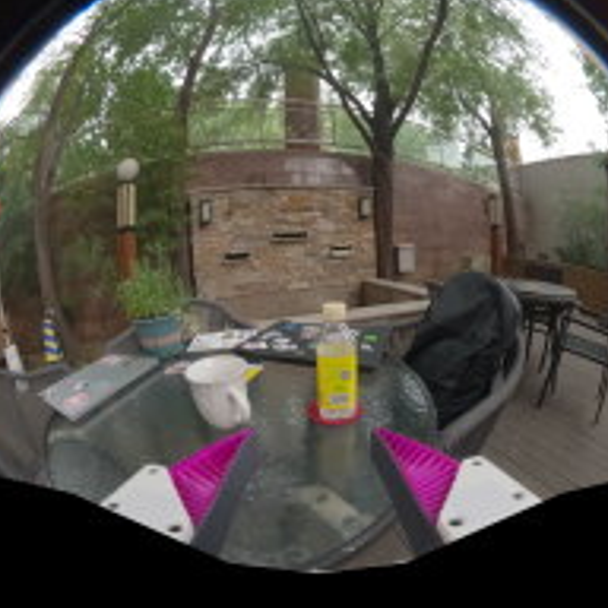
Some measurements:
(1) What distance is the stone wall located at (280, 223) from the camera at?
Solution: Roughly 3580 millimetres.
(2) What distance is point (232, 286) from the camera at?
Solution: Roughly 3574 millimetres.
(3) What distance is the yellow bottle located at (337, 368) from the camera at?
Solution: Roughly 329 millimetres.
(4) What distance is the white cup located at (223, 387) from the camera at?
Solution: Roughly 318 millimetres.
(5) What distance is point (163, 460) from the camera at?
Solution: Roughly 248 millimetres.
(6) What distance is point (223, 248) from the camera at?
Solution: Roughly 3452 millimetres.
